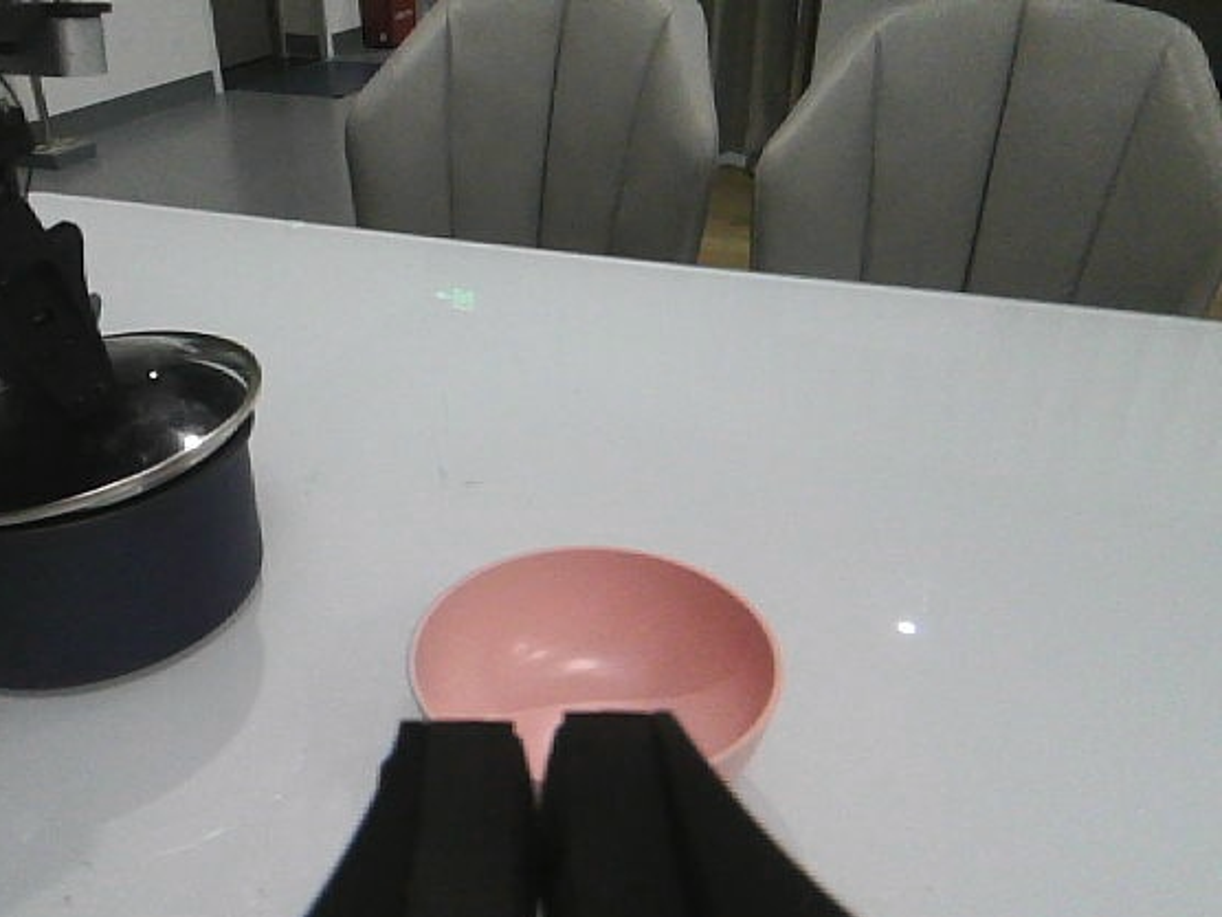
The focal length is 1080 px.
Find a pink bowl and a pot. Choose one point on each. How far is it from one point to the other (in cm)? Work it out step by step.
Pink bowl: pixel (546, 636), depth ≈ 45.1 cm
Pot: pixel (58, 550), depth ≈ 41.8 cm
Offset across the image ≈ 19.2 cm
Depth offset = 45.1 - 41.8 = 3.3 cm
Total distance = sqrt(offset across the image^2 + depth offset^2) = sqrt(19.2^2 + 3.3^2) = 19.5 cm
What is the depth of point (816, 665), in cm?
47.2
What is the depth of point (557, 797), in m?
0.099
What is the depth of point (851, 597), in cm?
51.4
